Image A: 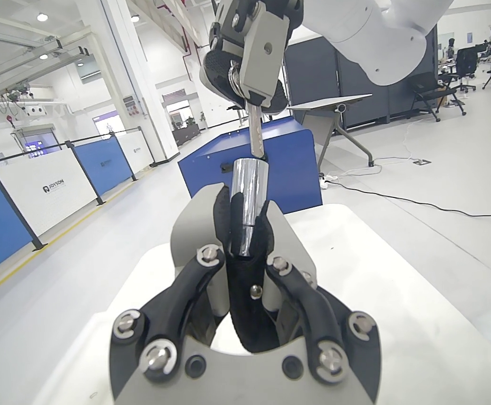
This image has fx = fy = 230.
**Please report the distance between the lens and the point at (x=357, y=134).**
380.9 centimeters

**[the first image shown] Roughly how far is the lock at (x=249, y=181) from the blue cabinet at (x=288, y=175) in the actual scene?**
56.6 centimeters

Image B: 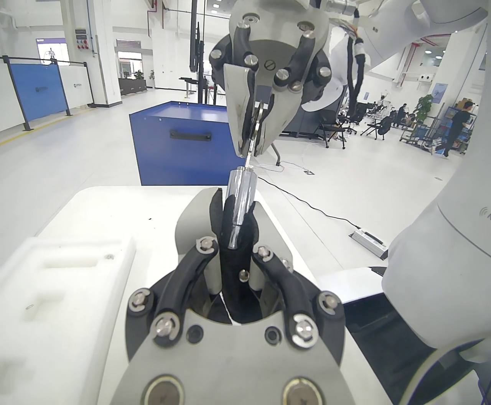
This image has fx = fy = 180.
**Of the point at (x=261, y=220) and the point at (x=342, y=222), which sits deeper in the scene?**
the point at (x=342, y=222)

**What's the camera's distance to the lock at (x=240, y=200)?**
11.5 centimeters

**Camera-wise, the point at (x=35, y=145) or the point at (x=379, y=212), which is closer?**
the point at (x=379, y=212)

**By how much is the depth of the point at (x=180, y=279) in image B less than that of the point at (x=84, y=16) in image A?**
451.6 centimeters

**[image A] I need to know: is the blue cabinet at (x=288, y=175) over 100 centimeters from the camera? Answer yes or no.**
no

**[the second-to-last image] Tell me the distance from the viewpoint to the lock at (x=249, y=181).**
11.6 centimeters

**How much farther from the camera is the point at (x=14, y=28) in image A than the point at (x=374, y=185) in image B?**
177.5 centimeters

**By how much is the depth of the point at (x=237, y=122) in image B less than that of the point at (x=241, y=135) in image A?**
99.0 centimeters

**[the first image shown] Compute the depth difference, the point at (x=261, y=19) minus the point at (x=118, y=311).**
-33.2 centimeters

